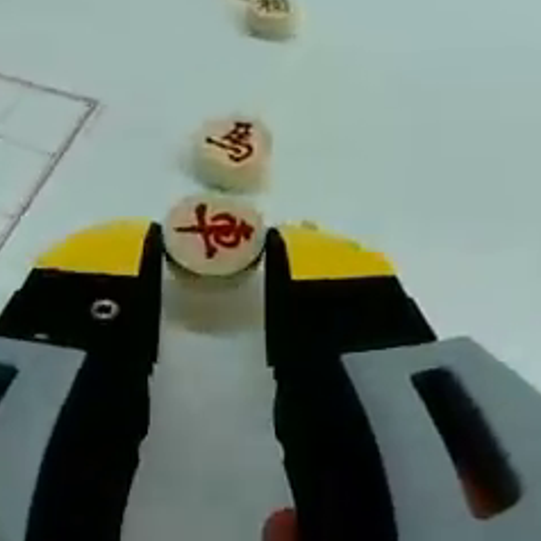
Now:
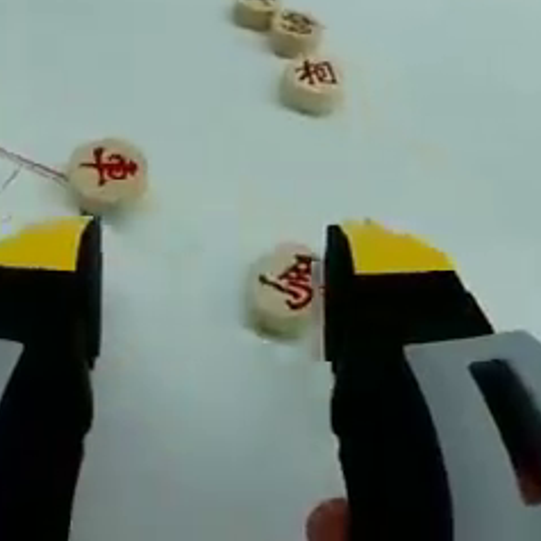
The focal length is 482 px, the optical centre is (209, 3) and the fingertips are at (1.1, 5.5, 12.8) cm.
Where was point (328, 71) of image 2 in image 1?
[284, 3]
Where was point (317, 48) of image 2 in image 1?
out of view
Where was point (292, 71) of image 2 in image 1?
[251, 6]
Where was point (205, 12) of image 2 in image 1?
out of view
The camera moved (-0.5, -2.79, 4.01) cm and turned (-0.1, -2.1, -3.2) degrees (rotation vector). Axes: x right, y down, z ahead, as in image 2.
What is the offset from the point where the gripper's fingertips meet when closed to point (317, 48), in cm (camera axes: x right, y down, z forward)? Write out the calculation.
In image 1: out of view, so can't triangulate
Estimated depth ≈ 23.1 cm
Right of the camera = (x - centre x) · depth / focal length = (317 - 209) · 23.1 / 482 = 5.2 cm
Down from the camera = (y - centre y) · depth / focal length = (48 - 3) · 23.1 / 482 = 2.2 cm
Offset = (right, down, depth) - fingertips = (5.2, 2.2, 23.1) - (1.1, 5.5, 12.8) = (4.1, -3.3, 10.3) cm
Between the fingers? no
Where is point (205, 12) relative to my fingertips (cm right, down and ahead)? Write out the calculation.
In image 1: out of view, so can't triangulate
Estimated depth ≈ 25.7 cm
Right of the camera = (x - centre x) · depth / focal length = (205 - 209) · 25.7 / 482 = -0.2 cm
Down from the camera = (y - centre y) · depth / focal length = (12 - 3) · 25.7 / 482 = 0.5 cm
Offset = (right, down, depth) - fingertips = (-0.2, 0.5, 25.7) - (1.1, 5.5, 12.8) = (-1.3, -5.0, 12.9) cm
Between the fingers? no
